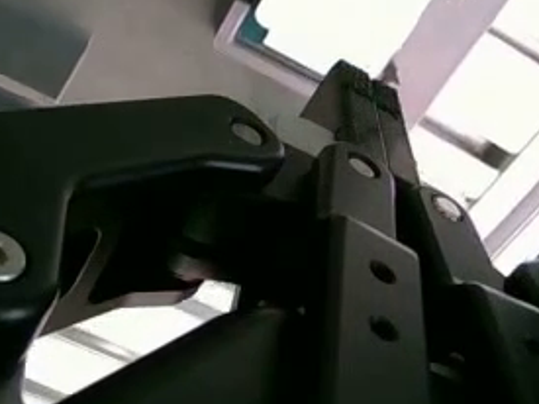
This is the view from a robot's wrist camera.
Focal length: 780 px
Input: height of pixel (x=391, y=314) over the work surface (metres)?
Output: About 0.164 m
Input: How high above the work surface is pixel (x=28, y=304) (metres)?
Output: About 0.176 m
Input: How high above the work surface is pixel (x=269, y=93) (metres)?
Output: About 0.000 m
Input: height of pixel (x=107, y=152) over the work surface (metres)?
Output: About 0.147 m
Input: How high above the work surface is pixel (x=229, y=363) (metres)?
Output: About 0.174 m
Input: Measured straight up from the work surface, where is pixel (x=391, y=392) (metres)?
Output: About 0.177 m
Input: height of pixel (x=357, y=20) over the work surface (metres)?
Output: About 0.015 m
